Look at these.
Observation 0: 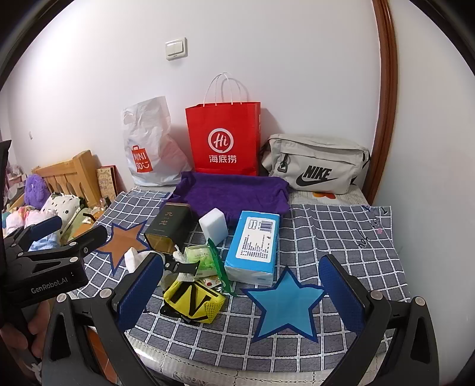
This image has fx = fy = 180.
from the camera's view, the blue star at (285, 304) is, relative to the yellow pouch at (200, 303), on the right.
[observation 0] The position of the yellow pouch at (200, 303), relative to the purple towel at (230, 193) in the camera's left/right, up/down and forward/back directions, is 1.5 in to the left, 8.1 in down and 11.9 in back.
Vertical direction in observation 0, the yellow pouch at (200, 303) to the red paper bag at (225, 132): up.
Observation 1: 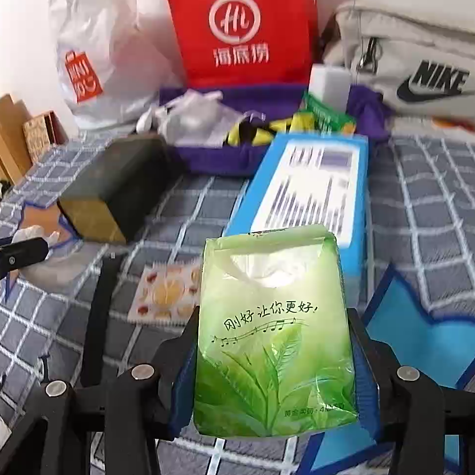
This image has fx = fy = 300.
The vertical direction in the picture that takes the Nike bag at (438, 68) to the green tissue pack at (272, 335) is down.
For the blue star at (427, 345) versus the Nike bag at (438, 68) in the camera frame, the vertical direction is down.
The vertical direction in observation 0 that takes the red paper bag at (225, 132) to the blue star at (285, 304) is down.
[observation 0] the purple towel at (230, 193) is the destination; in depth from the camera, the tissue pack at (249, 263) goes farther
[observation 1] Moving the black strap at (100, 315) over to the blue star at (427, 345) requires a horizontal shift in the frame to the right.
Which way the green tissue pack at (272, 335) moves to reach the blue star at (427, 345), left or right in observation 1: right.
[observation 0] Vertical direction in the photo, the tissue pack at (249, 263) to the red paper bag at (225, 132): up.
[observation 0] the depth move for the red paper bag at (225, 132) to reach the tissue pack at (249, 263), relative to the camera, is closer
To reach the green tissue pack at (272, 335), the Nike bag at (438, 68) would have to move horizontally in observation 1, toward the left.
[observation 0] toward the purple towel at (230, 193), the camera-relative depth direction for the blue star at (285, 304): farther
